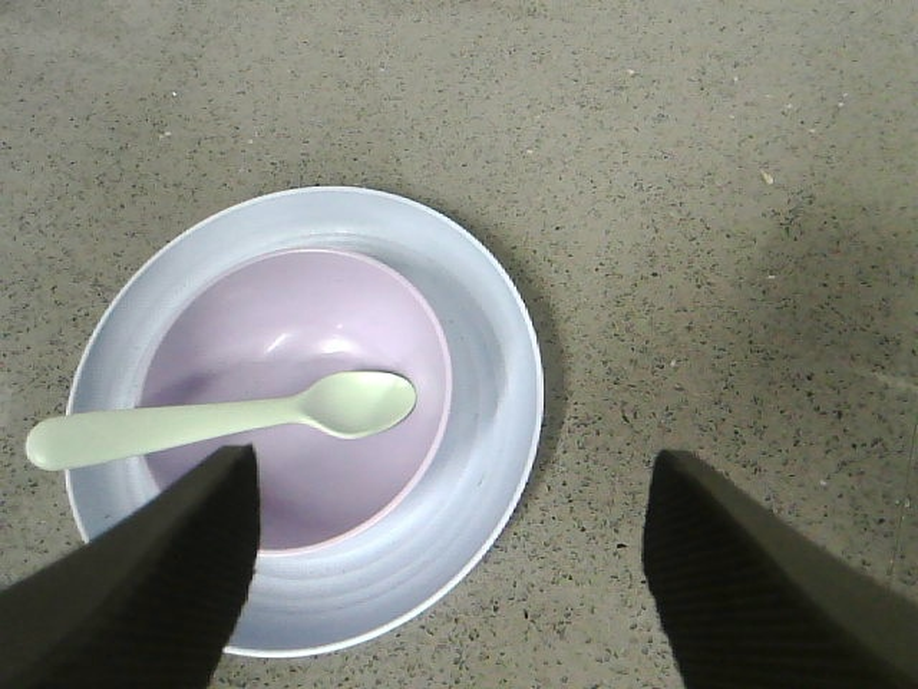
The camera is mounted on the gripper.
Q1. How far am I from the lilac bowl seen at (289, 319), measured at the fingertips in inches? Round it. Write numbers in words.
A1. ten inches

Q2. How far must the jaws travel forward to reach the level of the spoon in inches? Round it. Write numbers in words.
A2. eight inches

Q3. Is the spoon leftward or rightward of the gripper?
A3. left

